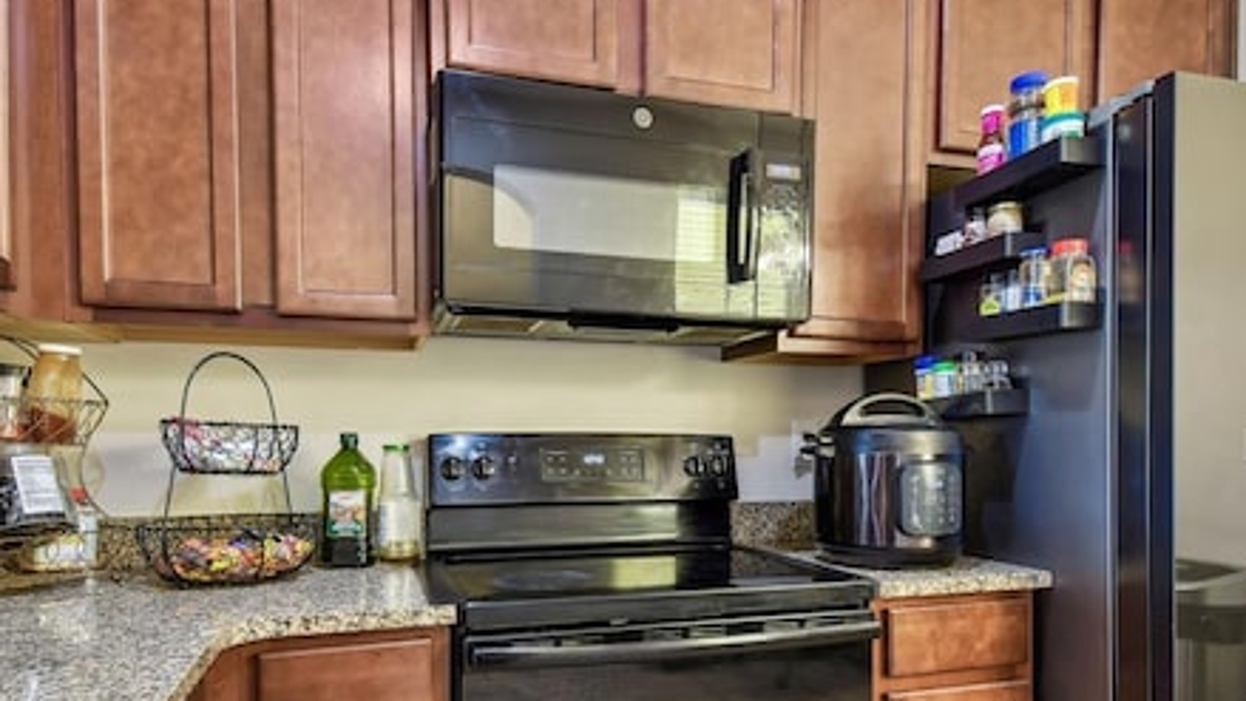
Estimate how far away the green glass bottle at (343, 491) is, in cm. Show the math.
Edge pixels: (349, 431), (347, 567)
True span ≈ 27.8 cm
Span in pixels = √((349 − 347)² + (567 − 431)²) = 136 px
Focal length ≈ 810 px
Distance = focal length × true span / span in pixels = 810 × 27.8 / 136 = 165.6 cm
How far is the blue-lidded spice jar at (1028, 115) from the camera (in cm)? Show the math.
Edge pixels: (1029, 70), (1016, 158)
True span ≈ 17.7 cm
Span in pixels = √((1029 − 1016)² + (158 − 70)²) = 89 px
Distance = focal length × true span / span in pixels = 810 × 17.7 / 89 = 161.1 cm
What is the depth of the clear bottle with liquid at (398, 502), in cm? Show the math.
Edge pixels: (398, 442), (398, 562)
True span ≈ 25.6 cm
Span in pixels = 562 − 442 = 120 px
Distance = focal length × true span / span in pixels = 810 × 25.6 / 120 = 172.8 cm
